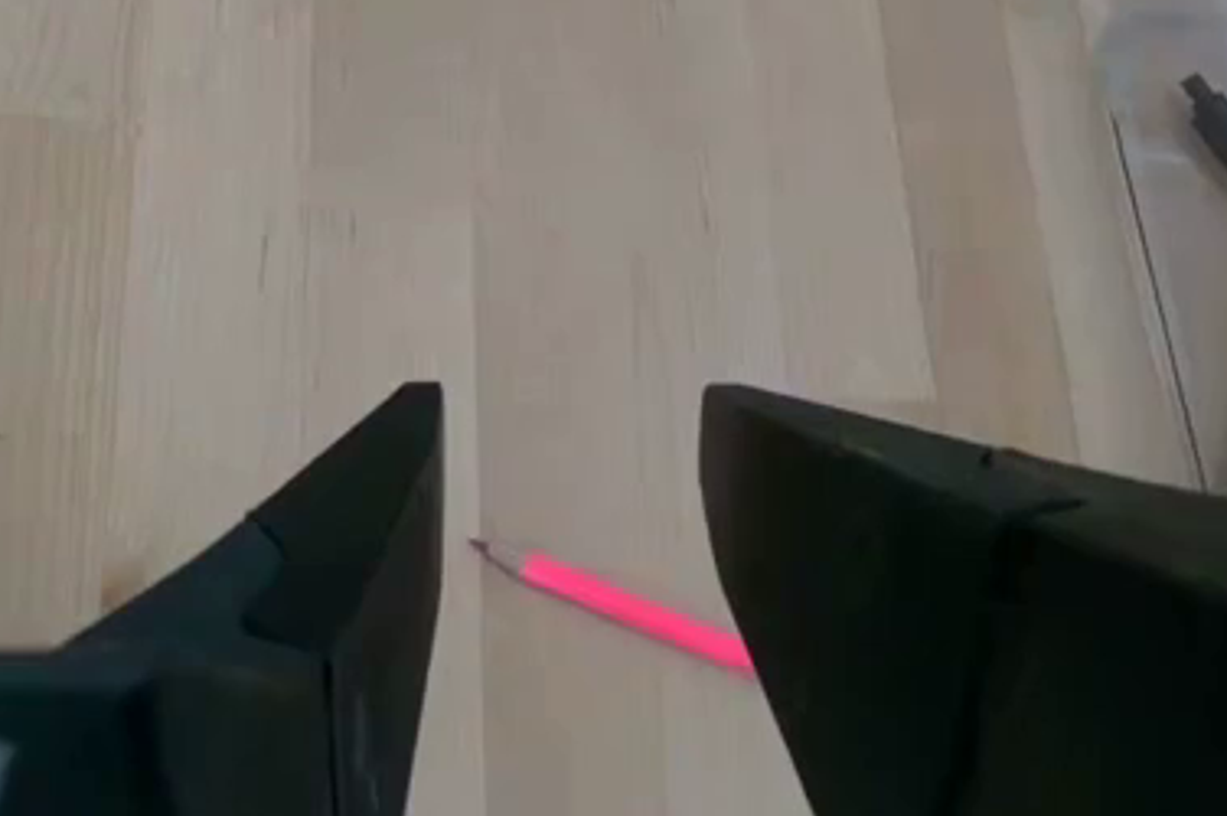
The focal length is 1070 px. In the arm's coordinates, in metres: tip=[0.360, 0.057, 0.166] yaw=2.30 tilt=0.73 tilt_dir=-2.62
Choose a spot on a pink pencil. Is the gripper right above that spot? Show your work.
Pink pencil: pixel (536, 569)
Spot straight below the gripper: (374, 570)
Error right in the picture ~ 0.044 m
Error up in the picture ~ 0.001 m
Picture right, in the arm's axes = (cos(yaw), sin(yaw)) = (cos(2.30), sin(2.30)) = (-0.666, 0.746)
Picture up, in the arm's axes = (-sin(yaw), cos(yaw)) = (-0.746, -0.666)
Move = error right * picture right + error up * picture up = 0.044 * (-0.666, 0.746) + 0.001 * (-0.746, -0.666) = (-0.030, 0.032) m
New position = tip + move = (0.360, 0.057) + (-0.030, 0.032) = (0.330, 0.089) m
Distance to move = sqrt((-0.030)**2 + 0.032**2) = 0.044 m
Lined up (within 0.02 m)? 0.044 >= 0.02, so no
